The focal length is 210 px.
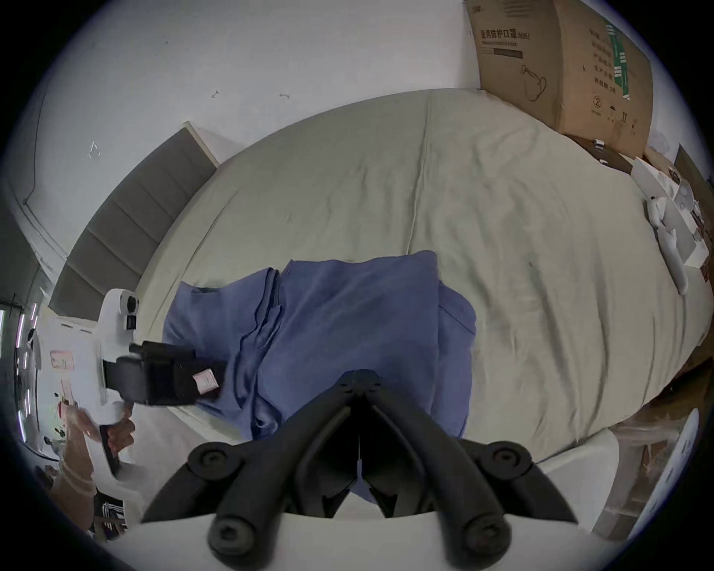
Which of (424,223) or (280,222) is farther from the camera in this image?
(280,222)

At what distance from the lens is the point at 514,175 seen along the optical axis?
0.232m

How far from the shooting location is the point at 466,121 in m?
0.364

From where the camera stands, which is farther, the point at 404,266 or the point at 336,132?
the point at 336,132

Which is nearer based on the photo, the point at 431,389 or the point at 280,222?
the point at 431,389

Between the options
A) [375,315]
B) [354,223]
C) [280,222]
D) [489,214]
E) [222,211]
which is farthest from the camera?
[222,211]

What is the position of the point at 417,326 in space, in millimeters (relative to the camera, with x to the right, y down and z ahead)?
(48, 32, 161)

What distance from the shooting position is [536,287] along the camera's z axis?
155 millimetres

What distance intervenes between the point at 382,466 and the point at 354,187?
0.337 m

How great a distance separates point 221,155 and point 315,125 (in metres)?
0.770

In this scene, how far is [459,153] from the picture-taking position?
0.953 ft

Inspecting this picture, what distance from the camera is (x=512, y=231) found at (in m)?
0.191

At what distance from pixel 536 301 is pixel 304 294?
0.228m

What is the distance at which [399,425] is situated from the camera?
6.2cm

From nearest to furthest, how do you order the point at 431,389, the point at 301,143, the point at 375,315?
the point at 431,389, the point at 375,315, the point at 301,143

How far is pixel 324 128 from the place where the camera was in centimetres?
57.7

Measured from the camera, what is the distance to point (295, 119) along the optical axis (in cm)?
82.8

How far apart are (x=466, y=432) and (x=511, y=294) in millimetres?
126

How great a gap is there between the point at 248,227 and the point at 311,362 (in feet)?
1.003

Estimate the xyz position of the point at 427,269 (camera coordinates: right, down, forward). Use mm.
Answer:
(64, -15, 185)

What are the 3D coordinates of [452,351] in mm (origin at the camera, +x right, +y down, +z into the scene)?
(75, 52, 151)

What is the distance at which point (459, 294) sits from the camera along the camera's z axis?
172 mm

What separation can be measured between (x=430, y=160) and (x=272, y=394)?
390 millimetres
